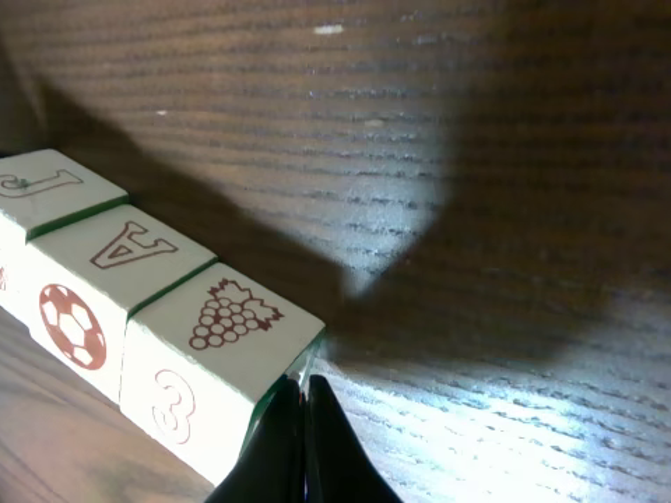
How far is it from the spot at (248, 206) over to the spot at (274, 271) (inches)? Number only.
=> 0.6
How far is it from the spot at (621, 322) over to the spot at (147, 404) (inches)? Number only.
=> 3.5
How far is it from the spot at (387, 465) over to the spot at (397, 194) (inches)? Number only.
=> 2.6
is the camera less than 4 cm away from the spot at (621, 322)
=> no
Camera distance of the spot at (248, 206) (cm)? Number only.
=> 9.9
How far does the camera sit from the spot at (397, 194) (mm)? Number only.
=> 84
